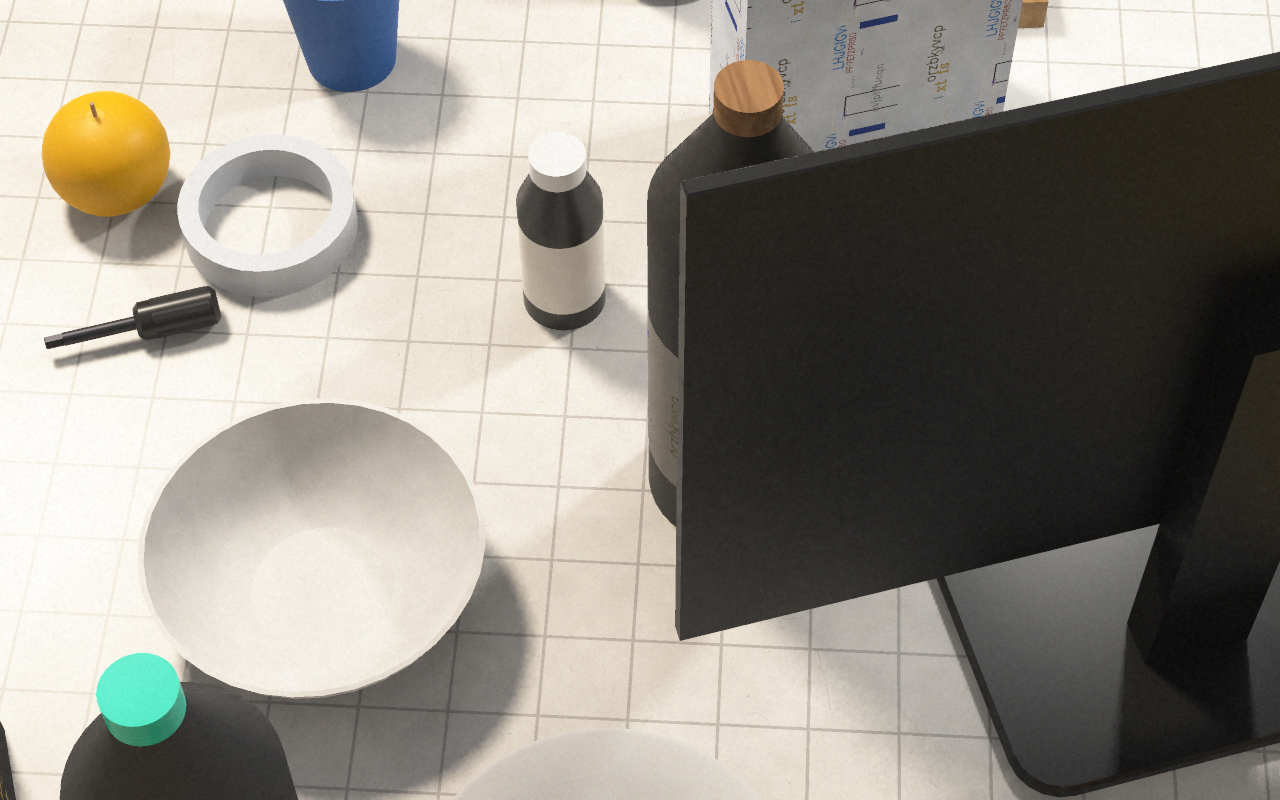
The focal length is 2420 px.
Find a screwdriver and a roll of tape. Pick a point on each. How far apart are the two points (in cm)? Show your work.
Screwdriver: at (153, 318), depth ~ 132.9 cm
Roll of tape: at (257, 165), depth ~ 140.2 cm
Gap in the image plane ~ 10.2 cm
Depth gap = 140.2 - 132.9 = 7.3 cm
Total distance = sqrt(gap in the image plane**2 + depth gap**2) = sqrt(10.2**2 + 7.3**2) = 12.5 cm
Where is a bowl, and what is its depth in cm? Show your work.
Position in the image: (311, 548)
Edges: (140, 582), (482, 514)
Size in the image = sqrt((482 - 140)**2 + (582 - 514)**2) = 349 px
True size ~ 17.3 cm
Distance from the camera = focal length * true size / size in the image = 2420 * 17.3 / 349 = 120.0 cm
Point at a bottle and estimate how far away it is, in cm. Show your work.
Position in the image: (561, 235)
Edges: (518, 233), (603, 228)
Size in the image = sqrt((603 - 518)**2 + (233 - 228)**2) = 85 px
True size ~ 4.5 cm
Distance from the camera = focal length * true size / size in the image = 2420 * 4.5 / 85 = 128.1 cm
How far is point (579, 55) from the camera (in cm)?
146.4
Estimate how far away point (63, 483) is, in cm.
129.5
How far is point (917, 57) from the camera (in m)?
1.349
